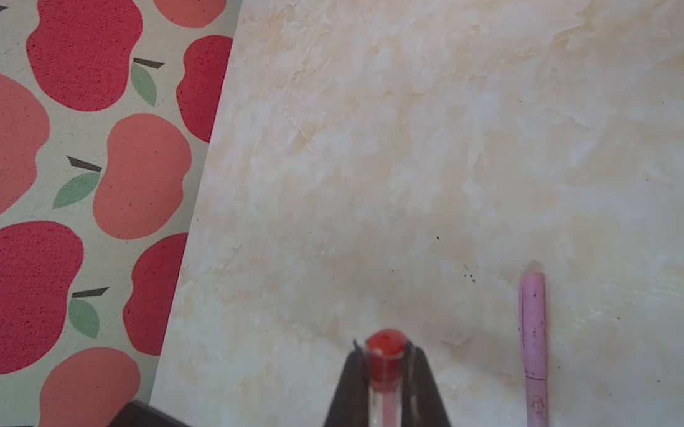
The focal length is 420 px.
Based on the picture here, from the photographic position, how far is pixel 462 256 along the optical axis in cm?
32.9

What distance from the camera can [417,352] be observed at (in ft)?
0.310

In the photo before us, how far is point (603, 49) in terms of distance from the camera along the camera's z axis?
0.257 metres

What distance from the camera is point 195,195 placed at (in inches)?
30.37

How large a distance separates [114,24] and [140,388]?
545 millimetres

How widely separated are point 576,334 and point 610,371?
0.079ft

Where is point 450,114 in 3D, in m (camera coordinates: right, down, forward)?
(0.096, -0.082, 0.348)

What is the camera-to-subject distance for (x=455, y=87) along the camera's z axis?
34.7 cm

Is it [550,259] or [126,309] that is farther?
[126,309]

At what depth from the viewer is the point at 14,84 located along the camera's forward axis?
591 mm

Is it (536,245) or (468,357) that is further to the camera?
(468,357)

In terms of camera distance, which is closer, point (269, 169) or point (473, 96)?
point (473, 96)

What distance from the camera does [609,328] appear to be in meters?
0.250

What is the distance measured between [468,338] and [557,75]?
193mm

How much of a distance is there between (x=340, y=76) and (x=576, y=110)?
0.899ft

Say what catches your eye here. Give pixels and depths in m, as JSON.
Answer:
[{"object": "lilac-pink pen", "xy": [534, 392], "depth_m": 0.275}, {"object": "red cap", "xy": [385, 360], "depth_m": 0.096}]

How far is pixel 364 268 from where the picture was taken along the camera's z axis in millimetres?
408

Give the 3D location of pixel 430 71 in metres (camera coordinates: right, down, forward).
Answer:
(0.084, -0.125, 0.370)
